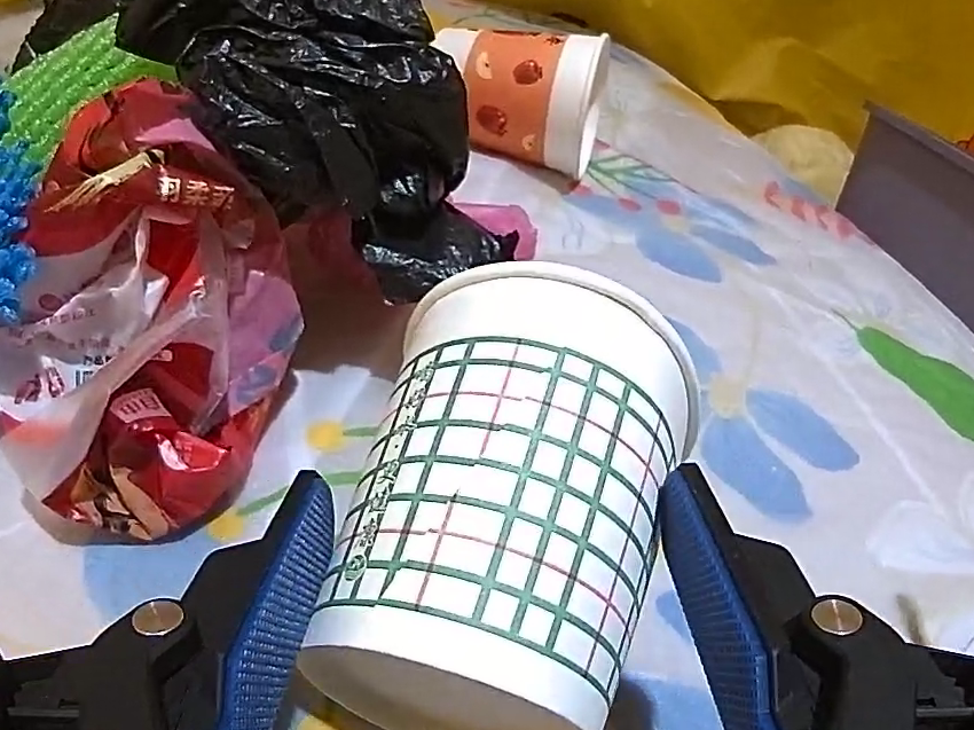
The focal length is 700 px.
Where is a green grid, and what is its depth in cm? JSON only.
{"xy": [540, 384], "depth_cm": 11.3}
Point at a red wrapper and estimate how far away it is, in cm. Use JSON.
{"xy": [152, 315], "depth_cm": 12.7}
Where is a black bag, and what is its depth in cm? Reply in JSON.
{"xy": [301, 64], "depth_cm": 14.5}
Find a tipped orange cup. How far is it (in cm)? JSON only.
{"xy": [531, 97], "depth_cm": 29.6}
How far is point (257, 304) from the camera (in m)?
0.155
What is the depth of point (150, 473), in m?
0.126
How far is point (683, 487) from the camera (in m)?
0.109
